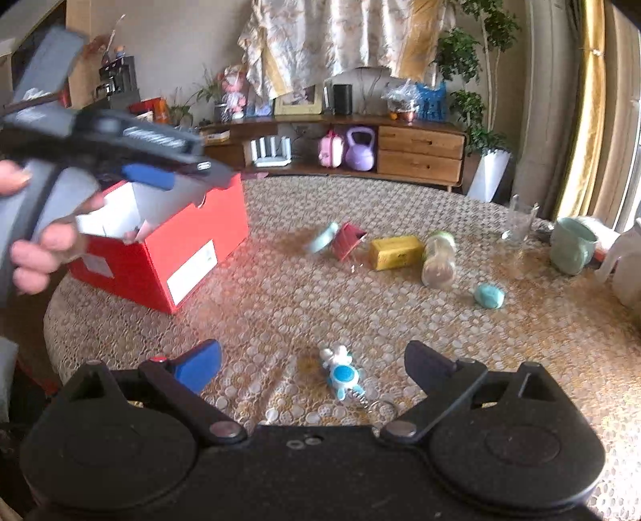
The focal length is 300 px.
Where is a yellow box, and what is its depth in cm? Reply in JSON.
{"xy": [392, 252], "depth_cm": 38.4}
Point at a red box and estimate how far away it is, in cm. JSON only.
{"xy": [156, 272], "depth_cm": 30.1}
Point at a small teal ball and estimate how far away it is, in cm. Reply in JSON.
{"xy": [488, 295], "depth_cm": 32.0}
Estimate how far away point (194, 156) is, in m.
0.166
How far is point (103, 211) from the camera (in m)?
0.457
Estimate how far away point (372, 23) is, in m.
1.302
